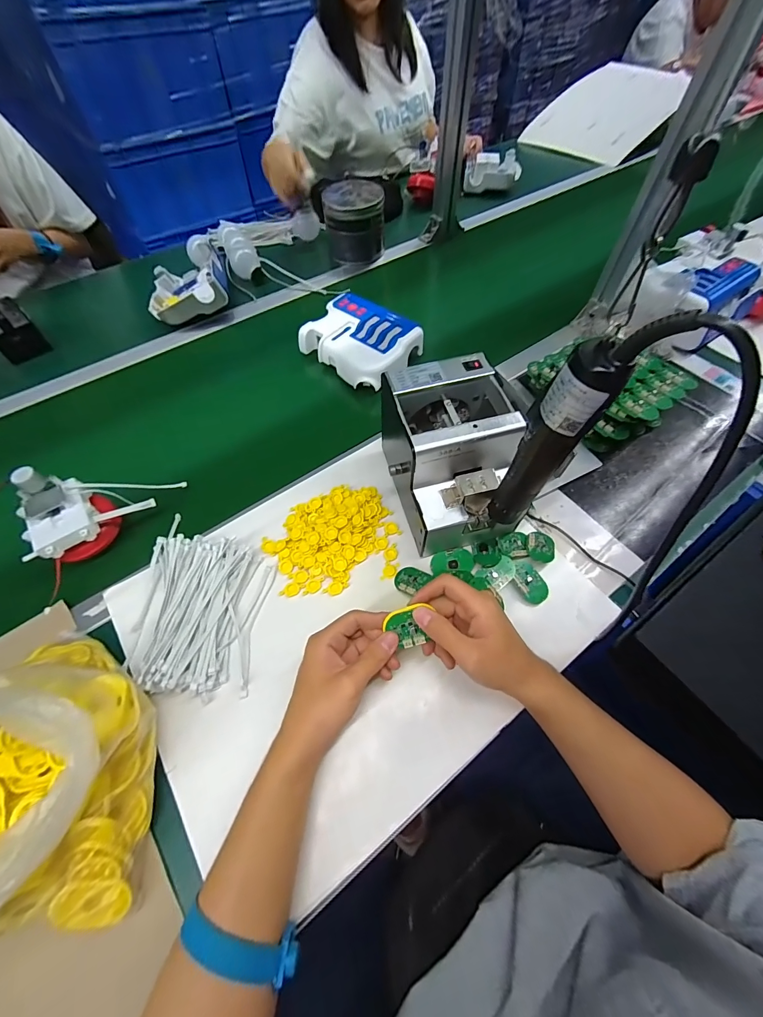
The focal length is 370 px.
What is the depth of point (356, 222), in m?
0.748
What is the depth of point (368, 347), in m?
0.600
